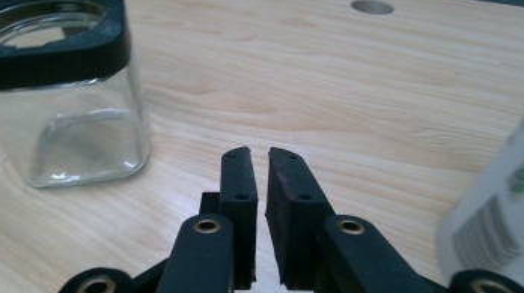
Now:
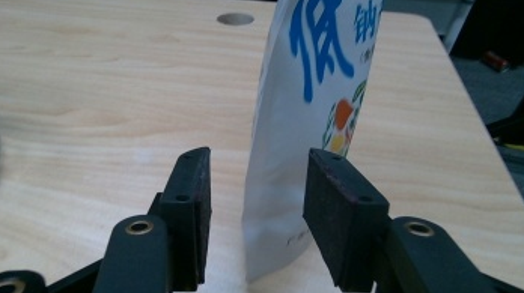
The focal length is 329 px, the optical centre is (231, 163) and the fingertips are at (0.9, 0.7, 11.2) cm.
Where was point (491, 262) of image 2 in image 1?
out of view
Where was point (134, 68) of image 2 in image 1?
[270, 51]
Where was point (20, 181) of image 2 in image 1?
[171, 163]
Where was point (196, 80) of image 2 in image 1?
[341, 73]
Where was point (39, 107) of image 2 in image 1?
[178, 83]
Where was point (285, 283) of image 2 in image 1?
out of view
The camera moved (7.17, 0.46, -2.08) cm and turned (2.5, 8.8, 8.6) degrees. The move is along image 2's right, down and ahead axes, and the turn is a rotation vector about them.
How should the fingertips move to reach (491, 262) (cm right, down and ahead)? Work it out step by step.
Match in image 1: out of view, so can't triangulate
Depth ≈ 16.5 cm
Right of the camera ≈ 13.2 cm
Down from the camera ≈ 5.0 cm
From the fingertips = (right, down, depth) - fingertips = (13.2, 5.0, 16.5) - (0.9, 0.7, 11.2) = (12.3, 4.3, 5.3) cm
Would closing now pinch that exact spot? no
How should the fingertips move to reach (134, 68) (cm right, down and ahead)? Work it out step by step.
Match in image 1: (270, 51)
Lens distortion: small
Without the rotation = (270, 51) rotated by (-2.5, -8.8, -8.6) degrees = (203, 66)
Parallax in x = 203 - 134 = 69 px
Pixels from centre = 203 - 231 = -28 px
Depth = (focal length × move right - pixels from centre × move ahead) / parallax = (329 × 7.17 - (-28) × (-2.08)) / 69 = (2358.93 - 58.24) / 69 = 2300.69 / 69 = 33.3 cm
Right of the camera = (x - centre x) × depth / focal length = (134 - 231) × 33.3 / 329 = -9.8 cm
Down from the camera = (y - centre y) × depth / focal length = (68 - 163) × 33.3 / 329 = -9.6 cm
From the fingertips = (right, down, depth) - fingertips = (-9.8, -9.6, 33.3) - (0.9, 0.7, 11.2) = (-10.7, -10.3, 22.1) cm
Would closing now pinch that exact spot? no
